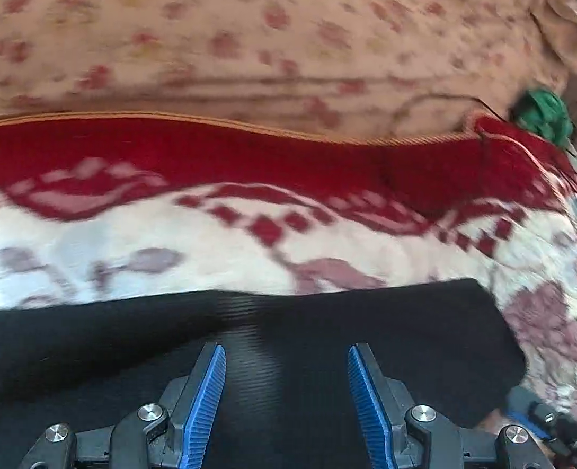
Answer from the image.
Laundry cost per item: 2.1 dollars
Input: Order the spot at pixel (489, 406) and the black pants at (89, 379) by distance to the camera: which is closest?
Output: black pants at (89, 379)
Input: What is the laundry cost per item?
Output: The laundry cost per item is 2.1 dollars.
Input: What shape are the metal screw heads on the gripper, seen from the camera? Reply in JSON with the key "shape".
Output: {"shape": "round"}
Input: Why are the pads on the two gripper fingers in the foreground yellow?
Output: The pads on those gripper fingers are blue, not yellow.
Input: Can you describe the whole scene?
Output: A gripper with two fingers is held over a dark piece of fabric lying on a white and red patterned cloth. Behind it is a peach-coloured fabric with a reddish floral pattern, and a small bunched green item sits near the right edge.
